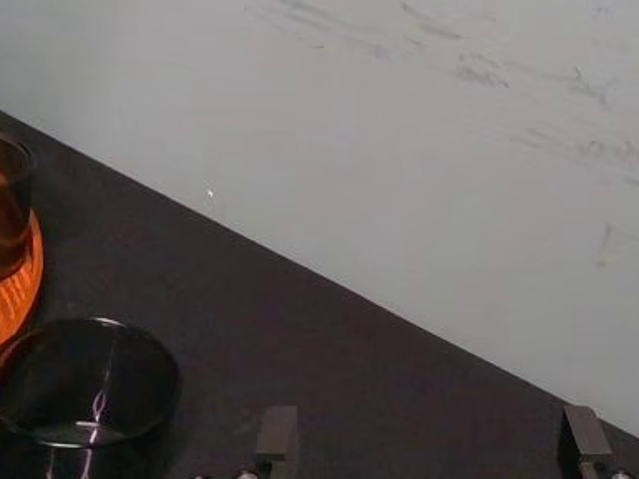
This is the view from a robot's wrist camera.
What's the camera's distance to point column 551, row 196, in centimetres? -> 37.6 centimetres from the camera.
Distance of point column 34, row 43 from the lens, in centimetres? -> 49.3 centimetres from the camera.
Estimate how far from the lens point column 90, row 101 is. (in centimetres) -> Its depth is about 49.0 centimetres.
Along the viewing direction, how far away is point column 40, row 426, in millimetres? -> Roughly 287 millimetres.
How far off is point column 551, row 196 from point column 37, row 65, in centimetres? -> The distance is about 37.5 centimetres.
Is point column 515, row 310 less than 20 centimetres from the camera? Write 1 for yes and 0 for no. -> 0
